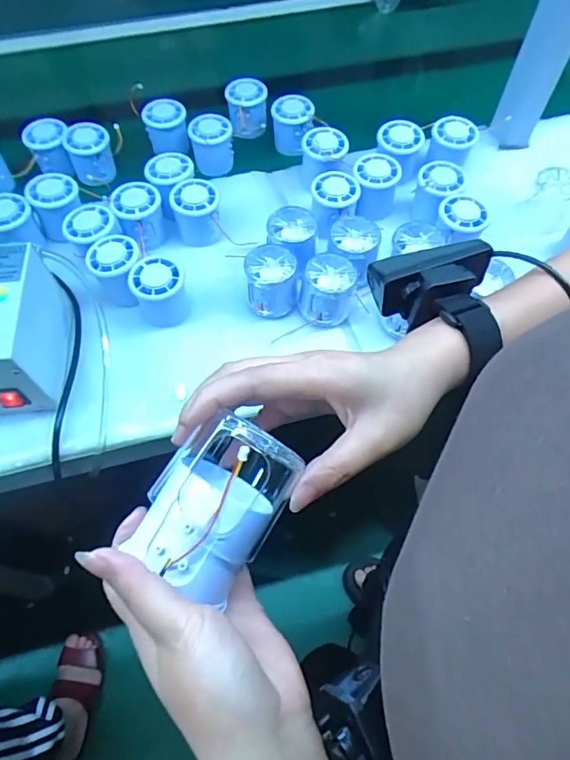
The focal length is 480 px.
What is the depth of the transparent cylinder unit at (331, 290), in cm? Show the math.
Edge pixels: (328, 253), (328, 327)
True span ≈ 8.0 cm
Span in the image = 327 − 253 = 74 px
Distance = focal length × true span ÷ span in the image = 480 × 8.0 ÷ 74 = 51.9 cm
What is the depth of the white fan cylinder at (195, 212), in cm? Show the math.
Edge pixels: (195, 178), (195, 247)
True span ≈ 8.0 cm
Span in the image = 247 − 178 = 69 px
Distance = focal length × true span ÷ span in the image = 480 × 8.0 ÷ 69 = 55.7 cm
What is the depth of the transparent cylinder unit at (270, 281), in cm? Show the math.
Edge pixels: (270, 244), (270, 319)
True span ≈ 8.0 cm
Span in the image = 319 − 244 = 75 px
Distance = focal length × true span ÷ span in the image = 480 × 8.0 ÷ 75 = 51.2 cm
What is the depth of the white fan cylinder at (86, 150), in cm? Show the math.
Edge pixels: (90, 122), (90, 186)
True span ≈ 8.3 cm
Span in the image = 186 − 122 = 64 px
Distance = focal length × true span ÷ span in the image = 480 × 8.3 ÷ 64 = 62.3 cm
